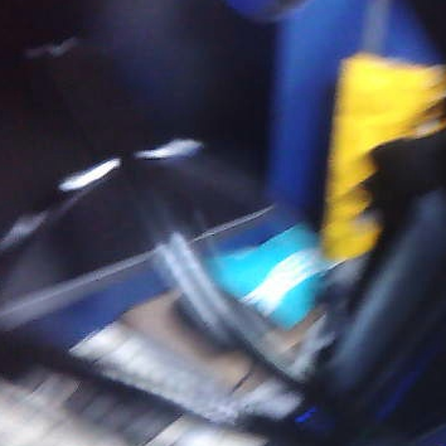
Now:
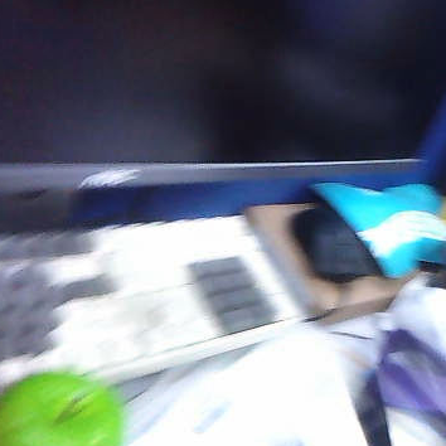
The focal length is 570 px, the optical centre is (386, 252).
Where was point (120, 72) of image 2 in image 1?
out of view
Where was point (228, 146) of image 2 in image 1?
[53, 269]
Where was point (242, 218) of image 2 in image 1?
[120, 326]
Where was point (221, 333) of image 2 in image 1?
out of view
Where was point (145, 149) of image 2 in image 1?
out of view
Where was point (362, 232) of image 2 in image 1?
[249, 294]
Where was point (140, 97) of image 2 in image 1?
out of view
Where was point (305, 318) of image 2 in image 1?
[215, 399]
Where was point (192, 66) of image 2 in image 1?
out of view
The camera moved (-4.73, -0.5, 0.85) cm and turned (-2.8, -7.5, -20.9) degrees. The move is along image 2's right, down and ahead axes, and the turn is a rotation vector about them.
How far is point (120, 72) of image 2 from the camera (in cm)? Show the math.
In image 1: out of view, so can't triangulate
Depth by eye ≈ 30.9 cm
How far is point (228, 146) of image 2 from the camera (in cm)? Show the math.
In image 1: (53, 269)
Lens distortion: small
With the camera's turn undone = (53, 269) rotated by (2.8, 7.5, 20.9) degrees = (163, 142)
Shift in x = 163 − 228 = -65 px
Pixels from centre = 163 − 386 = -223 px
Depth = (focal length × move right − pixels from centre × move ahead) / shift = (570 × (-4.73) − (-223) × 0.85) / (-65) = (-2696.1 − (-189.55)) / (-65) = -2506.55 / (-65) = 38.6 cm
